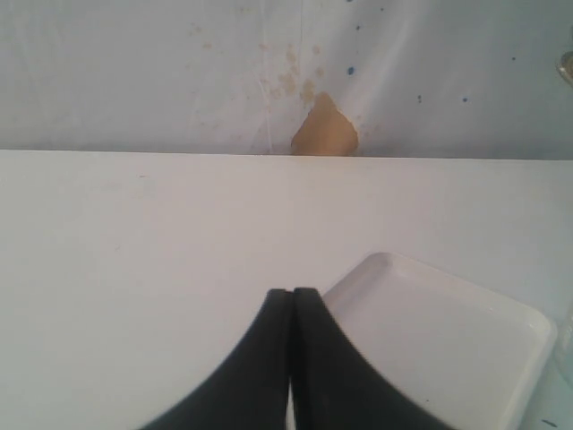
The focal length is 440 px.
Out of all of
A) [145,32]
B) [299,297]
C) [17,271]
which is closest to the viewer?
[299,297]

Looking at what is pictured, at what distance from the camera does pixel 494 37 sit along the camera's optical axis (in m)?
0.64

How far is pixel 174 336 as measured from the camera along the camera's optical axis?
0.38 metres

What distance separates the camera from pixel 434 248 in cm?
49.3

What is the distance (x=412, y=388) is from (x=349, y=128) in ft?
1.55

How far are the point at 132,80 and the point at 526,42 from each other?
59.0 centimetres

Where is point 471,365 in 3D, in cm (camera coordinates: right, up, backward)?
(14.6, -13.3, -34.8)

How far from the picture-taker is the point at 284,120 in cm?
72.3

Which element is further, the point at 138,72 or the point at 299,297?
the point at 138,72

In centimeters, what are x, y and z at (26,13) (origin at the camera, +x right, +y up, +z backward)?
(-37.0, 25.9, -63.6)

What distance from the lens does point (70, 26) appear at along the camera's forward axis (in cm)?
64.5

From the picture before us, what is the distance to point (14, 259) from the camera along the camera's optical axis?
476mm

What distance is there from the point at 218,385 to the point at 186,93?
671 mm

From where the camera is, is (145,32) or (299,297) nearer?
(299,297)

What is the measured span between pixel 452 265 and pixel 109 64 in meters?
0.56

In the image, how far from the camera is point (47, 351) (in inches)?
14.31

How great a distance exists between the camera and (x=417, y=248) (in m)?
0.49

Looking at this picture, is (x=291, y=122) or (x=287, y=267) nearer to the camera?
(x=287, y=267)

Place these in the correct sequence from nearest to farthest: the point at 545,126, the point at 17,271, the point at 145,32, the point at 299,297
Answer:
the point at 299,297
the point at 17,271
the point at 145,32
the point at 545,126

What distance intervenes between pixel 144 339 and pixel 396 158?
497 mm

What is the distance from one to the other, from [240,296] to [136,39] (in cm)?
43.7

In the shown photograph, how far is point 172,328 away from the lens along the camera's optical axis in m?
0.39

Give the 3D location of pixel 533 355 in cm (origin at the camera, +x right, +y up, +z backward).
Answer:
(20.0, -12.9, -35.8)
